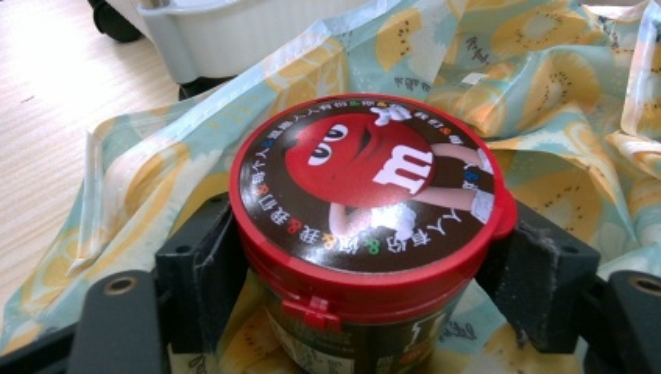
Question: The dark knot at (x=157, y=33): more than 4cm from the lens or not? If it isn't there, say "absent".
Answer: absent

Question: Can you see the candy jar?
Answer: Yep

